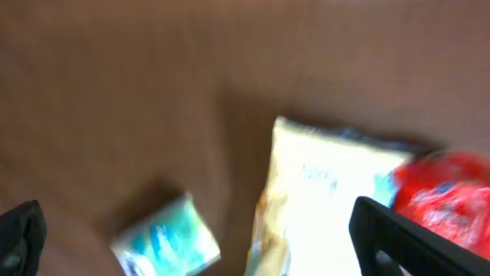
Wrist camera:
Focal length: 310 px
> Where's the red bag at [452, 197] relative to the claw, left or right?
right
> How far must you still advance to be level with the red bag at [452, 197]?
11.4 centimeters
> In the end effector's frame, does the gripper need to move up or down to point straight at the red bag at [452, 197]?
down
